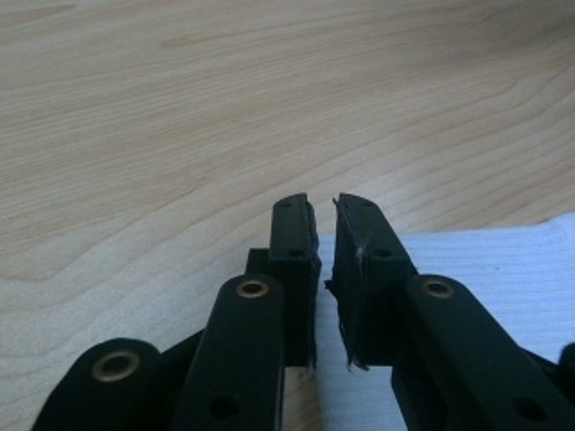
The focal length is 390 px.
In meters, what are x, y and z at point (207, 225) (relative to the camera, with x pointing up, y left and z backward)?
(-0.004, 0.029, -0.143)

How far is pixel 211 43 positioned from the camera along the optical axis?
200 mm

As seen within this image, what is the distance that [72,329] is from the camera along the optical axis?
4.79 inches

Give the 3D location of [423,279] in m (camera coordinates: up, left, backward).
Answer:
(-0.012, -0.026, -0.074)

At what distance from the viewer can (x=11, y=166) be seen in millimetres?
154

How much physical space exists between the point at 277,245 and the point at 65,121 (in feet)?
0.450

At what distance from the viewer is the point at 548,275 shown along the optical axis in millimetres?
132

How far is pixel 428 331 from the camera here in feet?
0.198

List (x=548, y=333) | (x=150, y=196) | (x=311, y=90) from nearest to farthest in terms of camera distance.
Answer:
(x=548, y=333)
(x=150, y=196)
(x=311, y=90)

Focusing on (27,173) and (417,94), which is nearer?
(27,173)

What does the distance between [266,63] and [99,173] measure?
95 millimetres

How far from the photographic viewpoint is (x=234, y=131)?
6.61 inches

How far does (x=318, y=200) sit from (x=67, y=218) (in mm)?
94

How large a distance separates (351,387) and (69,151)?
140 mm

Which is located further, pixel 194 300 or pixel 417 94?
pixel 417 94

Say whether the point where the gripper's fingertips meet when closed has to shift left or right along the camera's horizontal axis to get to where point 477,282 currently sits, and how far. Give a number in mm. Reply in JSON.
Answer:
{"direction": "right", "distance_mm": 55}

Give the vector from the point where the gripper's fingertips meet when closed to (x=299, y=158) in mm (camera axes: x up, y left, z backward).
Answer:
(31, 4, -47)

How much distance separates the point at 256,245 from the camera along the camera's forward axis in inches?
5.48

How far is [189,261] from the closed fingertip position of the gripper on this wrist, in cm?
4.9

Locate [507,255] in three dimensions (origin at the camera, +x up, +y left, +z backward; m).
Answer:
(-0.014, -0.077, -0.136)

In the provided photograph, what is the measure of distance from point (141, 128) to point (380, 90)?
110 mm

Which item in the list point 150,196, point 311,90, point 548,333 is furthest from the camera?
point 311,90

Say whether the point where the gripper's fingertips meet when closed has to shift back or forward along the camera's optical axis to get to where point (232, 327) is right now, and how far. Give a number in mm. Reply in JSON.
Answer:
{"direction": "back", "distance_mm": 52}

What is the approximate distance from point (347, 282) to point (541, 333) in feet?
0.263

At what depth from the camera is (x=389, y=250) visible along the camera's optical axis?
78mm

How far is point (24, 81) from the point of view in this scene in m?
0.181

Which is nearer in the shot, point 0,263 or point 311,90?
point 0,263
